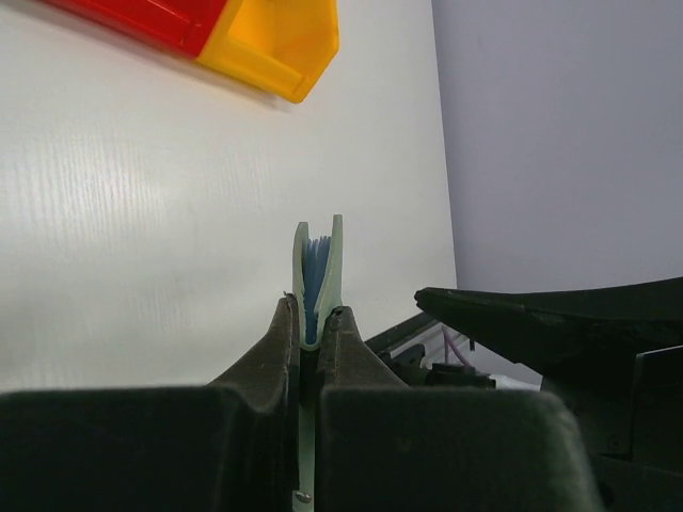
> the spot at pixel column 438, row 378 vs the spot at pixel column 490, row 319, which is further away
The spot at pixel column 438, row 378
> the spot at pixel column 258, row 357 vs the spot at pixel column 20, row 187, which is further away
The spot at pixel column 20, row 187
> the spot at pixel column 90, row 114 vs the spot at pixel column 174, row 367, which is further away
The spot at pixel column 174, row 367
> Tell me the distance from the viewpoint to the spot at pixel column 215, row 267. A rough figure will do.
37 centimeters
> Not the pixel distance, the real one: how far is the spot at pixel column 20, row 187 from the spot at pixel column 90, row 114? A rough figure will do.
7 centimeters
